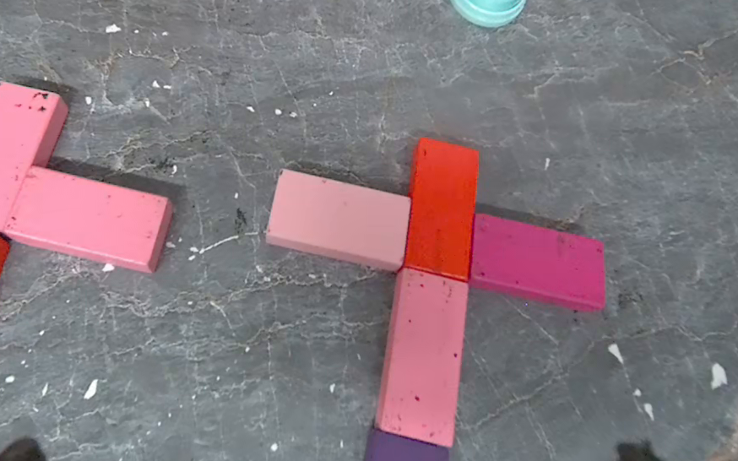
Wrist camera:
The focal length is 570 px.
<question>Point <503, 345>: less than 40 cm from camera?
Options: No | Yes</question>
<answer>Yes</answer>
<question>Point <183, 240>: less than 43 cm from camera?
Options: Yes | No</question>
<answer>Yes</answer>
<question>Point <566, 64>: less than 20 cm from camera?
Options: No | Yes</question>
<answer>No</answer>
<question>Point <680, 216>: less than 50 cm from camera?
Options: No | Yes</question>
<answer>Yes</answer>
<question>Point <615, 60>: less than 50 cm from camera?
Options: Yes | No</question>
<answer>Yes</answer>
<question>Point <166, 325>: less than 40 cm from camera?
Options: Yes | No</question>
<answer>Yes</answer>
